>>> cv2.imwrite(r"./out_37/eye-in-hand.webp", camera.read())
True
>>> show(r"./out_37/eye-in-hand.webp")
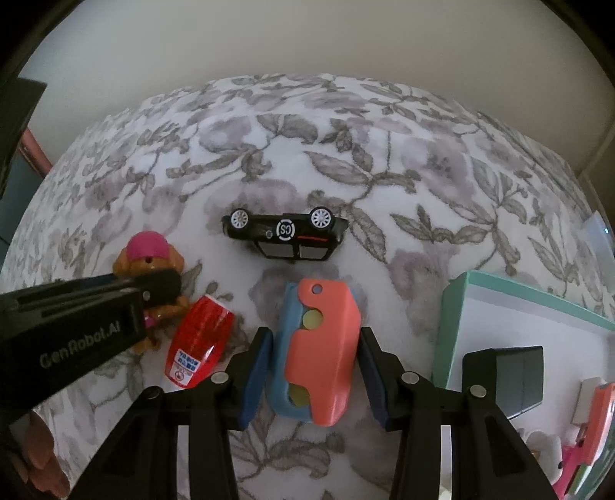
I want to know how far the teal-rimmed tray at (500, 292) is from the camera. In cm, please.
about 11.0 centimetres
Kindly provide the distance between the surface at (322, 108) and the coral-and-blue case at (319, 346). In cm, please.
about 24.3 centimetres
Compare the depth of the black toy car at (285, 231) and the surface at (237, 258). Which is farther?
the surface at (237, 258)
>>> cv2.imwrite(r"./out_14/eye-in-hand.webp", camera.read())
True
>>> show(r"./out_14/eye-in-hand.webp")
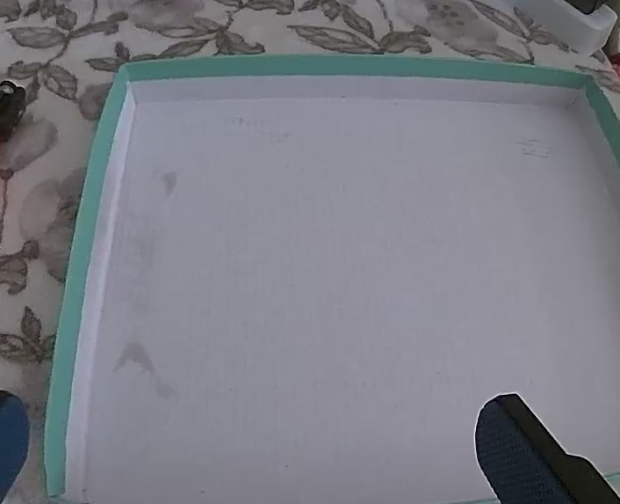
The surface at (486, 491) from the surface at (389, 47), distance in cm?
about 27.5 centimetres
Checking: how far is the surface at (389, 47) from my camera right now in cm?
about 34.4 centimetres
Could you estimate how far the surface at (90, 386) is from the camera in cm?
about 21.8 centimetres
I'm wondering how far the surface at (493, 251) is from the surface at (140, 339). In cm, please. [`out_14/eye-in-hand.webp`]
about 17.6 centimetres
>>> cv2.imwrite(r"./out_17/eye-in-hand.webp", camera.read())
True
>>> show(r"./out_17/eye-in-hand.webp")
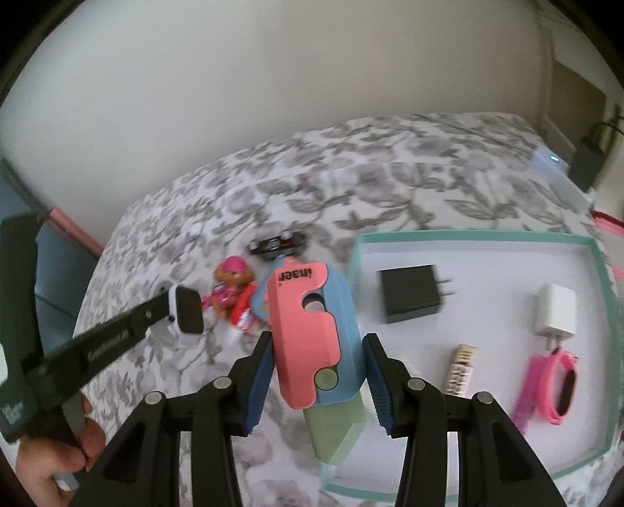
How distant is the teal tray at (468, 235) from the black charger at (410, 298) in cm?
about 9.0 centimetres
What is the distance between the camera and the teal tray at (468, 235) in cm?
about 19.4 centimetres
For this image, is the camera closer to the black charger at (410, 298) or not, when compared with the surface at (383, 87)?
yep
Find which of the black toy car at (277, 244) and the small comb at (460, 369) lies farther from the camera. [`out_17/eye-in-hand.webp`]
the black toy car
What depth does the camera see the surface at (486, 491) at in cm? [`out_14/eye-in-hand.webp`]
about 20.5 centimetres
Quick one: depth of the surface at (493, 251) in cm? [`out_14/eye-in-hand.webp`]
about 26.5 centimetres
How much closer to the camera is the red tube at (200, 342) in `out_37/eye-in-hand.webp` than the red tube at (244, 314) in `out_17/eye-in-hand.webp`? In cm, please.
13.8 centimetres
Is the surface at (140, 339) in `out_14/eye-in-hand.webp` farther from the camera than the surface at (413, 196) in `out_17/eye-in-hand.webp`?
nope
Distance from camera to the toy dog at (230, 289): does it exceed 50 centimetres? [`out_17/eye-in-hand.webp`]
nope
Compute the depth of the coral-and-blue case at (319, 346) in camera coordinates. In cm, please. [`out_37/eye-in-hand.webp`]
about 10.3 centimetres
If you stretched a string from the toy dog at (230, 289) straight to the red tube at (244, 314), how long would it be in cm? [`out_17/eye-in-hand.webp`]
about 4.2 centimetres
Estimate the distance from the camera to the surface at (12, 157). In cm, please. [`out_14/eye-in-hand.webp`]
about 28.3 centimetres
